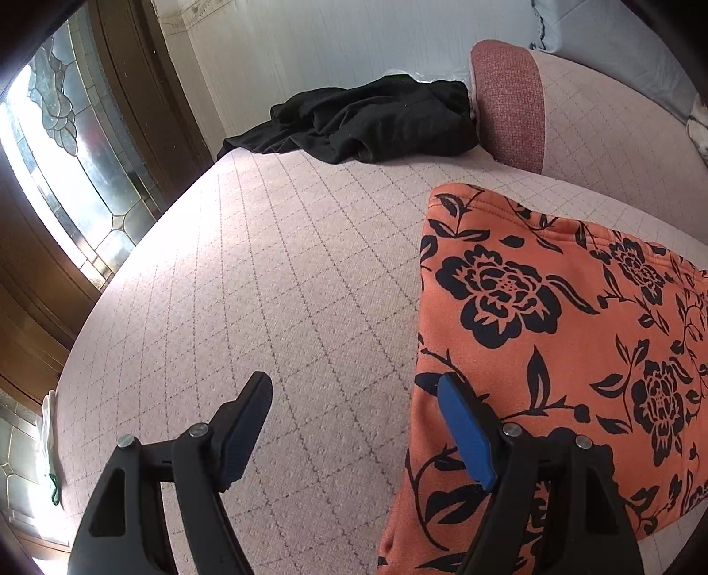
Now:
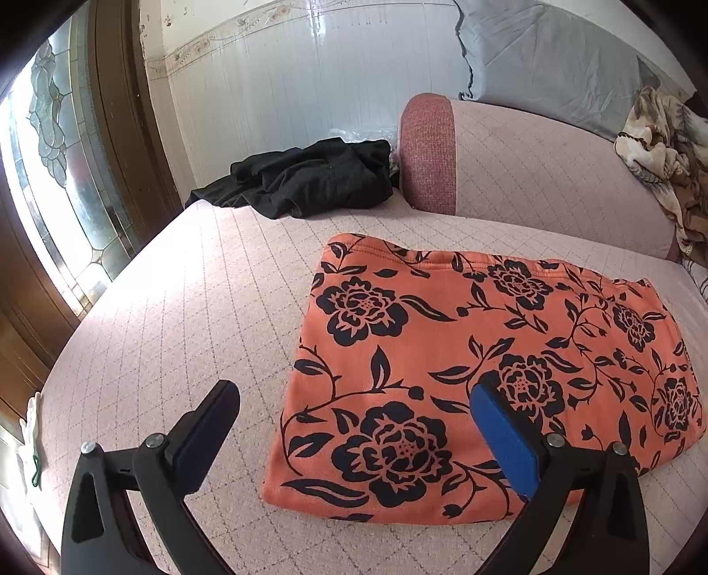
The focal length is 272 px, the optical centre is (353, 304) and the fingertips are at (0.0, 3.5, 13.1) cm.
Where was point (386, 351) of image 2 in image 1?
[544, 355]
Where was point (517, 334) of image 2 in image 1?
[650, 334]
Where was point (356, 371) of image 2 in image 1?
[509, 385]
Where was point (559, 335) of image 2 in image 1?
[677, 338]
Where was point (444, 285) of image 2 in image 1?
[579, 265]
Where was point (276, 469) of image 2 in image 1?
[408, 544]
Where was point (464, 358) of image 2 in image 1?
[616, 364]
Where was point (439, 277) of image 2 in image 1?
[570, 253]
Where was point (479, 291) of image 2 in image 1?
[611, 276]
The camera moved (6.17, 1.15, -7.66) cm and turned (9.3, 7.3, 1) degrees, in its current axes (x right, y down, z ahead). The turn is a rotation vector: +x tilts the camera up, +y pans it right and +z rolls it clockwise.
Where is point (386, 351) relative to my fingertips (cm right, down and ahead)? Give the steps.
Match in image 1: (544, 355)
Lens distortion: too large to triangulate
Estimated depth ≈ 19.8 cm
Right of the camera = (x - centre x) · depth / focal length = (386 - 353) · 19.8 / 272 = 2.4 cm
Down from the camera = (y - centre y) · depth / focal length = (351 - 304) · 19.8 / 272 = 3.4 cm
From the fingertips = (right, down, depth) - fingertips = (2.4, 3.4, 19.8) - (0.0, 3.5, 13.1) = (2.4, -0.1, 6.7) cm
Is that point where the fingertips would close? no
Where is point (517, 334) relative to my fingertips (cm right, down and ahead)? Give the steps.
Match in image 1: (650, 334)
Lens distortion: too large to triangulate
Estimated depth ≈ 20.1 cm
Right of the camera ≈ 14.1 cm
Down from the camera ≈ 2.6 cm
From the fingertips = (right, down, depth) - fingertips = (14.1, 2.6, 20.1) - (0.0, 3.5, 13.1) = (14.1, -0.9, 7.0) cm
Is that point where the fingertips would close? no
